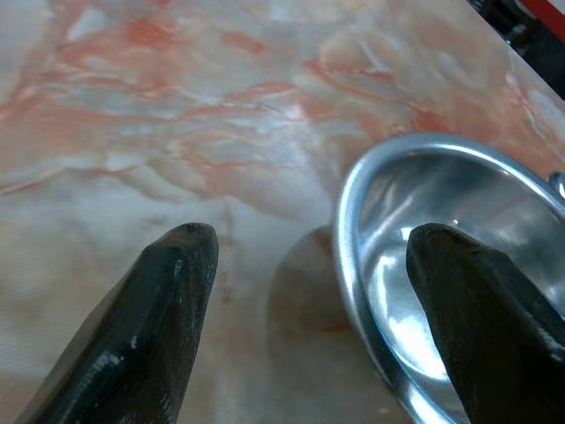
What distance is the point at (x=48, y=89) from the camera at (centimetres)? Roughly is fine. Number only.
16
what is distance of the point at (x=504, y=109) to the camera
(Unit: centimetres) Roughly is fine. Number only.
27
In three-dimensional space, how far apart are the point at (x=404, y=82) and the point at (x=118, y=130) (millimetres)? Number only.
185
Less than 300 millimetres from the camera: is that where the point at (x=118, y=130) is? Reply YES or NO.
YES
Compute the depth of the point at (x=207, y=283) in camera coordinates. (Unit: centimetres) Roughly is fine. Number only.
9
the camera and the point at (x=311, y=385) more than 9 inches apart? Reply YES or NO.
NO
